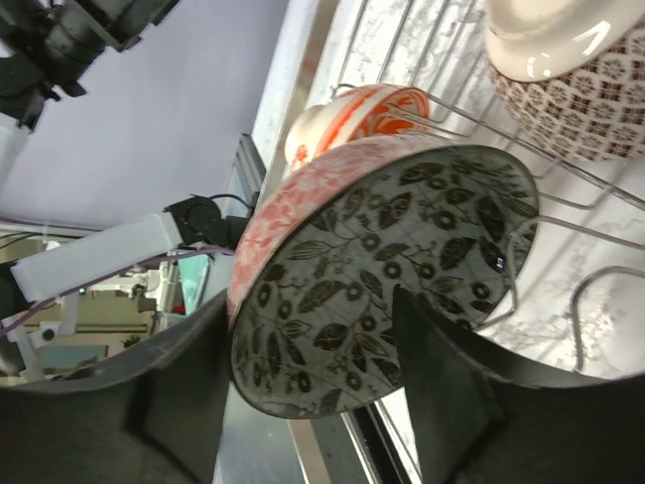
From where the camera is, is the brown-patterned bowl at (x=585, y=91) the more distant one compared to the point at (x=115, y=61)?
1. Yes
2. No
2. No
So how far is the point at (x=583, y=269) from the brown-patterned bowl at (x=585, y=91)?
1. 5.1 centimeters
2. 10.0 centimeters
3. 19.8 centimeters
2. 10.0 centimeters
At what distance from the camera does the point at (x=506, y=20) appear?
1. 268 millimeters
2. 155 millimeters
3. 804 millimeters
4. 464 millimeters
2. 155 millimeters
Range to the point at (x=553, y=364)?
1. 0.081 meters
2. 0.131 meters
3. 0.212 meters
3. 0.212 meters
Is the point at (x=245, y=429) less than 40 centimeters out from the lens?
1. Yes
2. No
2. No
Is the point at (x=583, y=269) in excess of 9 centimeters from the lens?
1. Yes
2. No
1. Yes
